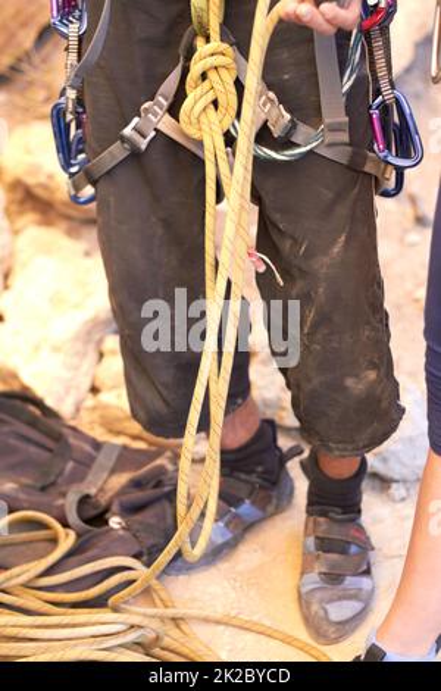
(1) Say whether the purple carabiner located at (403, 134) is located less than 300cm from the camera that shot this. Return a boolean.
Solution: True
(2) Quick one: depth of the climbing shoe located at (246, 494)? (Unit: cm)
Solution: 213cm.
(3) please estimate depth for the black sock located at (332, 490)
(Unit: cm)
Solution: 201cm.
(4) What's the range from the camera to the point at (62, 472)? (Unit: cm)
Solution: 220cm.
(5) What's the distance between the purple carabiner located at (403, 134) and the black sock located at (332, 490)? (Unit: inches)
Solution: 21in.
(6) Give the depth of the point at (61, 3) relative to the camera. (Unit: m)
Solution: 1.77m.
